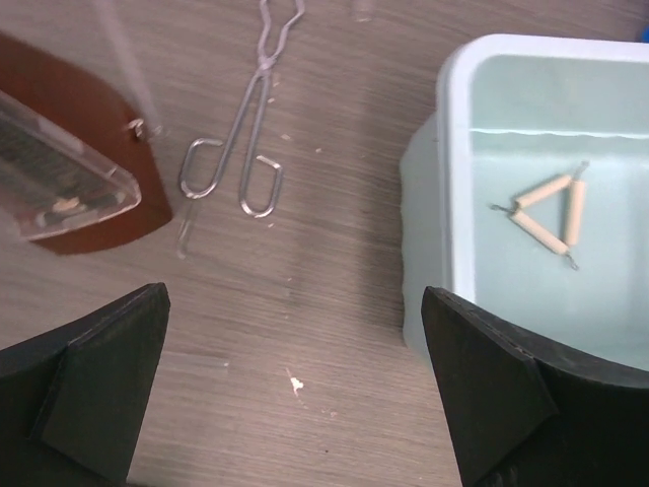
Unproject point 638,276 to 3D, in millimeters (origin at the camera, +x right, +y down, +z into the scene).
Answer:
(277, 29, 398)

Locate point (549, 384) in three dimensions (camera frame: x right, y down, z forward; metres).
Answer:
(0.039, 0.024, 0.078)

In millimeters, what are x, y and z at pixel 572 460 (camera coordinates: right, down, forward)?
(39, 34, 71)

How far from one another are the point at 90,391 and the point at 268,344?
10.03 inches

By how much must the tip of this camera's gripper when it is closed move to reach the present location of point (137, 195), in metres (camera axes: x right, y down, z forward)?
(-0.105, -0.048, 0.116)

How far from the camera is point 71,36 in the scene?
32.9 cm

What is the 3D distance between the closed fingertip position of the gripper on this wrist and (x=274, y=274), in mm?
201

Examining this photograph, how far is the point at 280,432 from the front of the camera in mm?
342

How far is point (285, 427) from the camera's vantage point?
0.343 m

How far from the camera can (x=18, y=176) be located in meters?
0.211

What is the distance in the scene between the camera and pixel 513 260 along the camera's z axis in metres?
0.378

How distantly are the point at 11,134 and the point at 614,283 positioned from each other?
0.451 meters

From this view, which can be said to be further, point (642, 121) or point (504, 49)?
point (642, 121)

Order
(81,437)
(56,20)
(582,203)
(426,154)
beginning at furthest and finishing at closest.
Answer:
(582,203), (56,20), (426,154), (81,437)

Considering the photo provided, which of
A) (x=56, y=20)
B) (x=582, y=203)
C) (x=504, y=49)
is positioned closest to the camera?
(x=504, y=49)

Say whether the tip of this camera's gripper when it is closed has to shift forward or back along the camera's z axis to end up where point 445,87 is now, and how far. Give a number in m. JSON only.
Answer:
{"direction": "forward", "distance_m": 0.078}

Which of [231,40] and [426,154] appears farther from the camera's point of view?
[231,40]

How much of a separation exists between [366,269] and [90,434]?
0.924ft

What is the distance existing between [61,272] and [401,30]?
0.339 meters

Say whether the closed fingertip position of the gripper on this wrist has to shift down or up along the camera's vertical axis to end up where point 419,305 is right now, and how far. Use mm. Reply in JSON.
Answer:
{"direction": "down", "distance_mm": 25}

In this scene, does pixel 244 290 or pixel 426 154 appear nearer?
pixel 426 154

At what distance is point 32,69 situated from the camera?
0.182 m

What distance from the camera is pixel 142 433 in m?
0.324

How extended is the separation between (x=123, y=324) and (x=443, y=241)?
6.45 inches

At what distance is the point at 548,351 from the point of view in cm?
9.2

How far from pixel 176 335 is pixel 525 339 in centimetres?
28.6

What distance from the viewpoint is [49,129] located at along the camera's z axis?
188 mm
